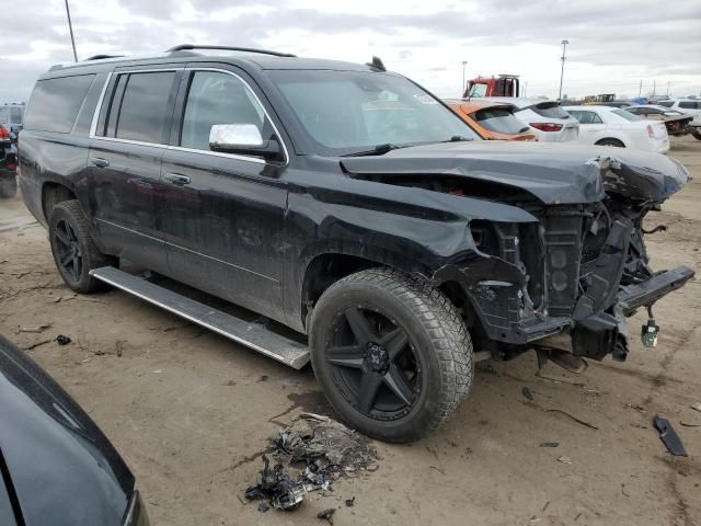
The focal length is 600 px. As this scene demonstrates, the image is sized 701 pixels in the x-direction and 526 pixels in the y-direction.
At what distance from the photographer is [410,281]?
2938mm

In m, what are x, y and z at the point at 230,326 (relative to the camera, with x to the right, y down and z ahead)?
(-0.77, 0.40, 3.81)

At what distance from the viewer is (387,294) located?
9.46 feet

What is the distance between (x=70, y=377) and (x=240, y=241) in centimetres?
147

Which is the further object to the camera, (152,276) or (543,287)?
(152,276)

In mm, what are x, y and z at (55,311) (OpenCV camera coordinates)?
(-2508, 414, 5078)

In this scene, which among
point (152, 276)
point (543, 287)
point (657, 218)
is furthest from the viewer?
point (657, 218)

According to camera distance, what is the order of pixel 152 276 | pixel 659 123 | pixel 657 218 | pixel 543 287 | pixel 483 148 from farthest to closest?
1. pixel 659 123
2. pixel 657 218
3. pixel 152 276
4. pixel 483 148
5. pixel 543 287

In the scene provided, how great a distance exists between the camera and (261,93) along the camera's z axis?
3500 millimetres

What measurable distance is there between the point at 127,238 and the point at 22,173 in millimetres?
2086

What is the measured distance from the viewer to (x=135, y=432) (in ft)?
10.6

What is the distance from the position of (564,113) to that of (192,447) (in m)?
12.4

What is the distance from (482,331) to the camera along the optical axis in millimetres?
3035

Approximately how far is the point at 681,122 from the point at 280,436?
2339 centimetres

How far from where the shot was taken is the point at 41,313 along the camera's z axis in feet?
16.5

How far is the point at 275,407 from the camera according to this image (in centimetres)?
353

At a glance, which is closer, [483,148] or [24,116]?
[483,148]

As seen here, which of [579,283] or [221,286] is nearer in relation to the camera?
[579,283]

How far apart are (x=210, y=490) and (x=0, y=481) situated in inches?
60.4

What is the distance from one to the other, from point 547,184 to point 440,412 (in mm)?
1161

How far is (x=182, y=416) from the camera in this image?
11.1 ft

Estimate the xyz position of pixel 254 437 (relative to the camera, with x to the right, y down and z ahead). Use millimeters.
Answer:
(-513, 935, 3199)

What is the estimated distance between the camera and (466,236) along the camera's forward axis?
261 centimetres
